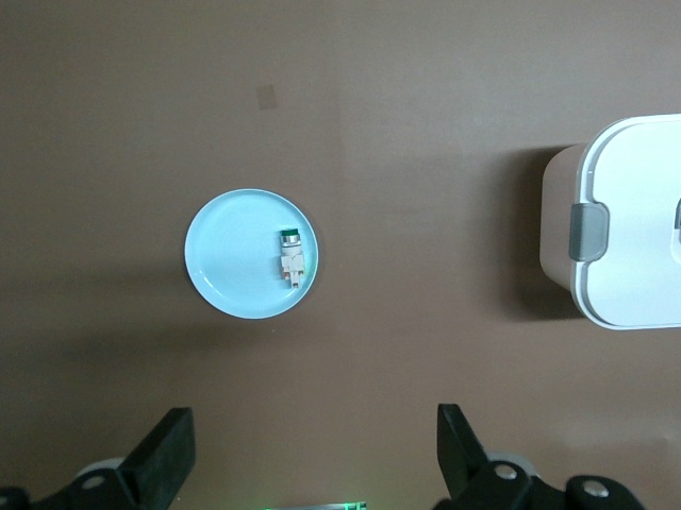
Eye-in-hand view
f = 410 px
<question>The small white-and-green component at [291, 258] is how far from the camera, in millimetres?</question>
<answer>560 mm</answer>
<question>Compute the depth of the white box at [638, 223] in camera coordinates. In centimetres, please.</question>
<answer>44.8 cm</answer>
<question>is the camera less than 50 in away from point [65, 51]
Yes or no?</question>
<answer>yes</answer>
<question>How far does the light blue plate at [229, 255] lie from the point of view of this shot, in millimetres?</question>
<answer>587 mm</answer>
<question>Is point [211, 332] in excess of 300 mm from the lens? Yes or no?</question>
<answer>yes</answer>
